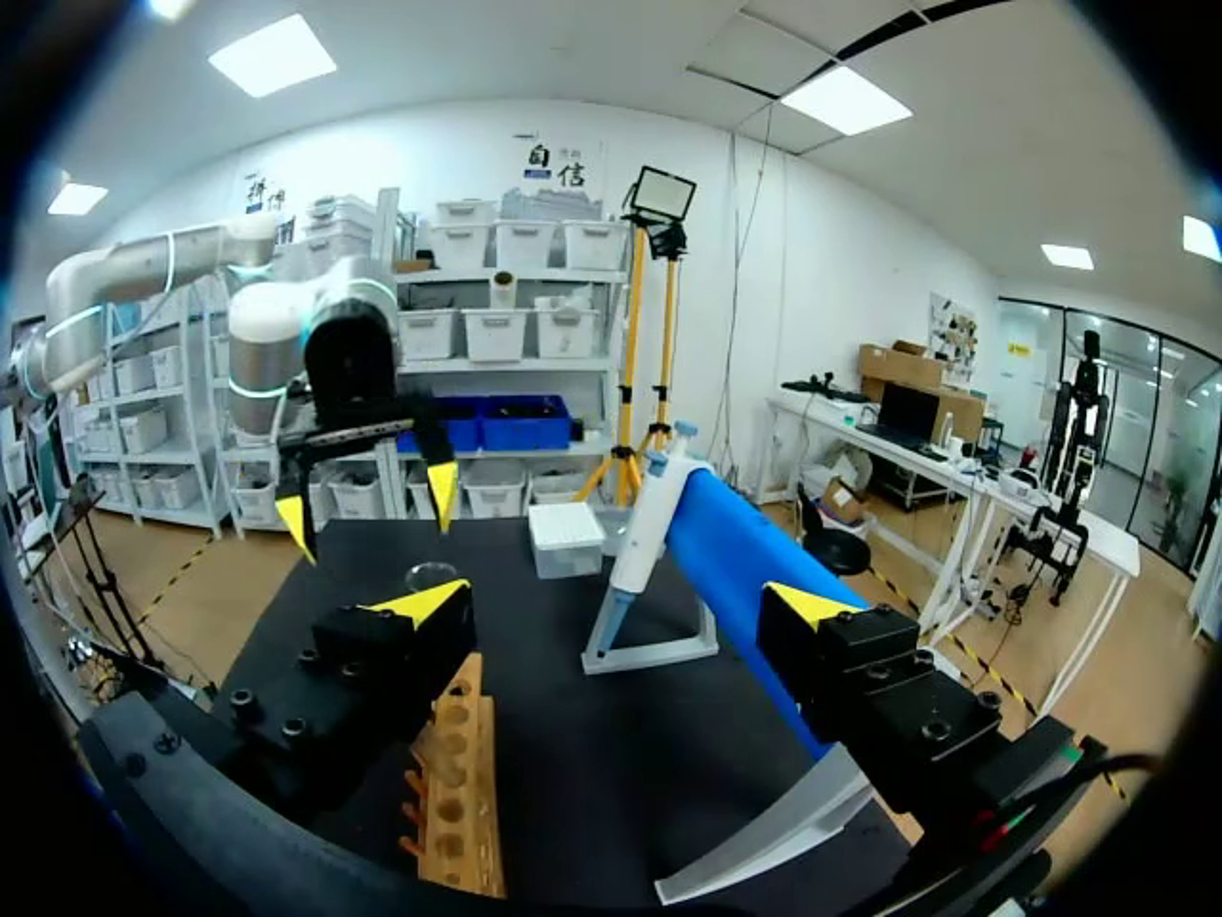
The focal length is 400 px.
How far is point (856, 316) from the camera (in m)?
2.771
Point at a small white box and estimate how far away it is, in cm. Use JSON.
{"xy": [568, 537], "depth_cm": 58.8}
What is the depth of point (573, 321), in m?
1.754
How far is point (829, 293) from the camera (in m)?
2.653
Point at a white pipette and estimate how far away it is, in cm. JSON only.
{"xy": [642, 541], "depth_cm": 30.8}
